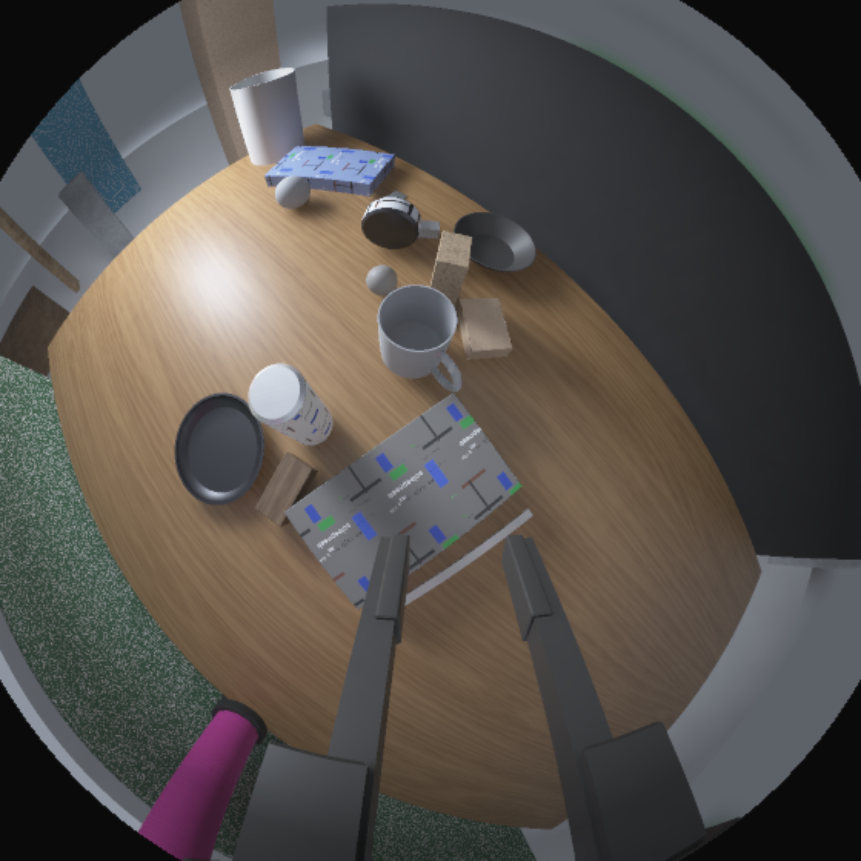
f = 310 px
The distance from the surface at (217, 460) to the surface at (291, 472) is 12 cm.
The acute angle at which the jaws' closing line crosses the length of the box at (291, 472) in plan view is 62°.
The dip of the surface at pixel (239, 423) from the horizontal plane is 1°.
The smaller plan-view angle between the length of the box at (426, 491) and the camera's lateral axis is 37°.
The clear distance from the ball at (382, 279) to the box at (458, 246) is 4 cm.
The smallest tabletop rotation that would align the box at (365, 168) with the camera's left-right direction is 17°.
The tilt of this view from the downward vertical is 13°.
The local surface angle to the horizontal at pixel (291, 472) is 0°.
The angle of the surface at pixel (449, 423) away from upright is 90°.
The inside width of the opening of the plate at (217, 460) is 13 cm.
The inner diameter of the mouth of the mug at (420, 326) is 8 cm.
